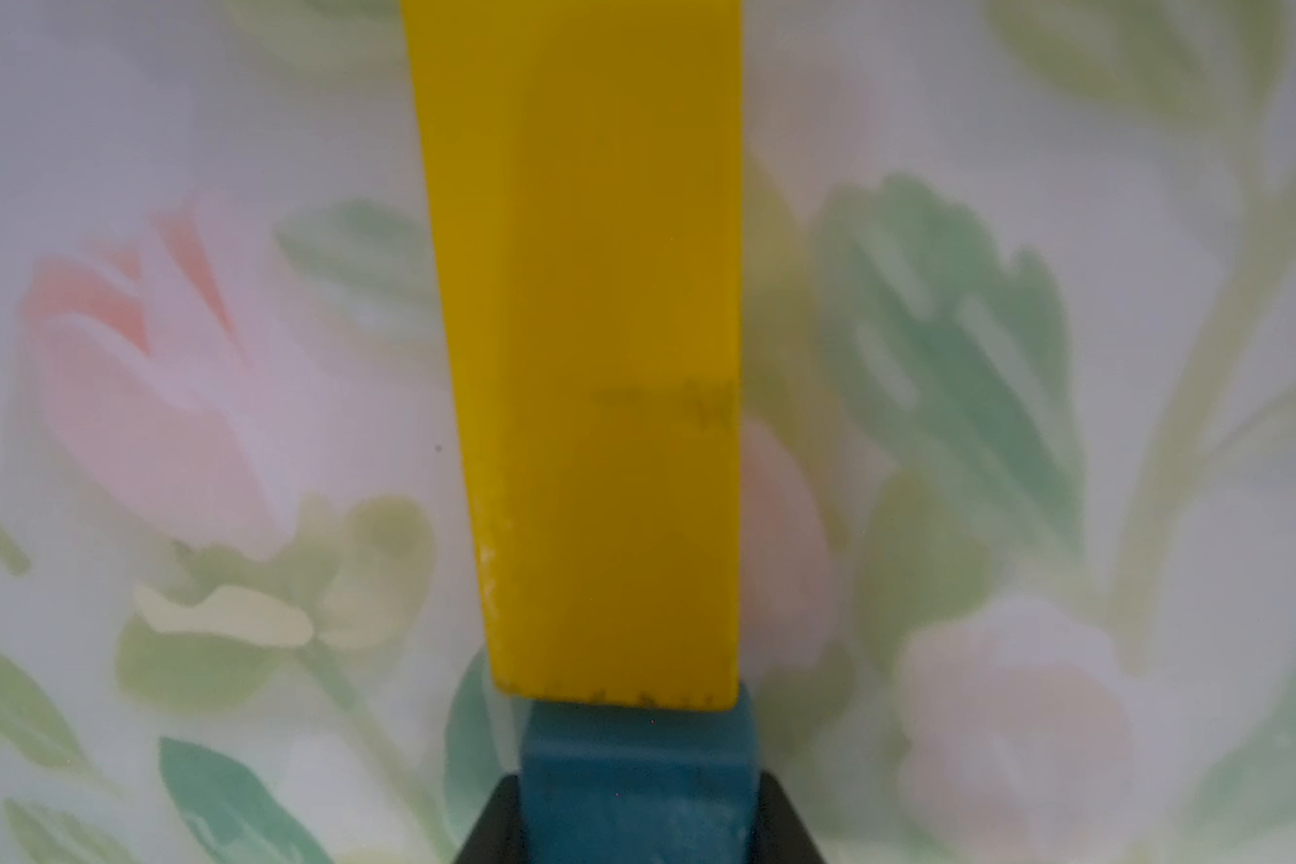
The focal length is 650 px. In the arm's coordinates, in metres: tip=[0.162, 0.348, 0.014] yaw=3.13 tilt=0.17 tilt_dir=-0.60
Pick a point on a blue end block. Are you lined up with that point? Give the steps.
Blue end block: pixel (635, 780)
Going straight down, the gripper lands at: (642, 783)
Gap right in the picture ≈ 0.001 m
Gap up in the picture ≈ 0.016 m
Picture right, in the arm's axes = (cos(yaw), sin(yaw)) = (cos(3.13), sin(3.13)) = (-1.000, 0.012)
Picture up, in the arm's axes = (-sin(yaw), cos(yaw)) = (-0.012, -1.000)
Move = gap right × picture right + gap up × picture up = 0.001 × (-1.000, 0.012) + 0.016 × (-0.012, -1.000) = (-0.001, -0.016) m
New position = tip + move = (0.162, 0.348) + (-0.001, -0.016) = (0.161, 0.332) m
Distance to move = √((-0.001)² + (-0.016)²) = 0.016 m
Lined up (within 0.02 m)? 0.016 < 0.02, so yes
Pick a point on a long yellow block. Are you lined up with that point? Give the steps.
Long yellow block: pixel (629, 420)
Going straight down, the gripper lands at: (642, 783)
Gap right in the picture ≈ -0.001 m
Gap up in the picture ≈ 0.056 m
Picture right, in the arm's axes = (cos(yaw), sin(yaw)) = (cos(3.13), sin(3.13)) = (-1.000, 0.012)
Picture up, in the arm's axes = (-sin(yaw), cos(yaw)) = (-0.012, -1.000)
Move = gap right × picture right + gap up × picture up = -0.001 × (-1.000, 0.012) + 0.056 × (-0.012, -1.000) = (0.000, -0.056) m
New position = tip + move = (0.162, 0.348) + (0.000, -0.056) = (0.162, 0.292) m
Distance to move = √(0.000² + (-0.056)²) = 0.056 m
Lined up (within 0.02 m)? 0.056 ≥ 0.02, so no
